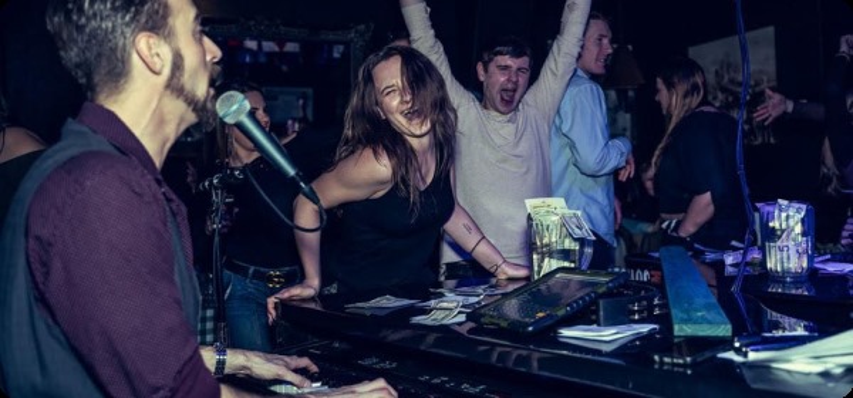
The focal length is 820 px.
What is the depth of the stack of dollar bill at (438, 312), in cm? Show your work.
Edge pixels: (410, 319), (465, 314)
Actual size across the line of sight ≈ 12.1 cm
Apparent size = sqrt((465 - 410)^2 + (319 - 314)^2) = 55 px
Distance from the camera = focal length * actual size / apparent size = 820 * 12.1 / 55 = 180.4 cm
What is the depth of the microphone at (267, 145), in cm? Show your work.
Edge pixels: (231, 90), (315, 205)
Actual size across the line of sight ≈ 25.7 cm
Apparent size = sqrt((315 - 231)^2 + (205 - 90)^2) = 142 px
Distance from the camera = focal length * actual size / apparent size = 820 * 25.7 / 142 = 148.4 cm
